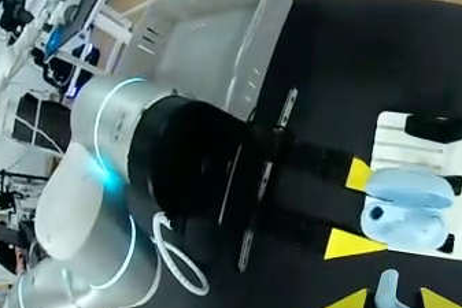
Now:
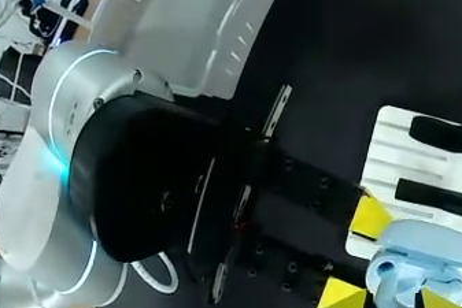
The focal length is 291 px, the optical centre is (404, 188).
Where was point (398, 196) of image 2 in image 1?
hidden
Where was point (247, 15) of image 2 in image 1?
[258, 48]
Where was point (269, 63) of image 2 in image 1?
[281, 88]
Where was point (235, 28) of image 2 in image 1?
[249, 59]
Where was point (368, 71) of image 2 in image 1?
[365, 85]
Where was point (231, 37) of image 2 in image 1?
[246, 68]
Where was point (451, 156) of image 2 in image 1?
[446, 148]
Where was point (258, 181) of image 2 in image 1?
[274, 159]
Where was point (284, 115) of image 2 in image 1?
[298, 130]
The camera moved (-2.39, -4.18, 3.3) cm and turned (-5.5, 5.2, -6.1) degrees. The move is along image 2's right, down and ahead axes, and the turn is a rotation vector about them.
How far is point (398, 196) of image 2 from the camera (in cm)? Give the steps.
Match in image 1: hidden, so can't triangulate
Depth ≈ 26.9 cm
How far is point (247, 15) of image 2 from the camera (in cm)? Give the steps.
Match in image 1: (258, 48)
Lens distortion: too large to triangulate
Depth ≈ 24.3 cm
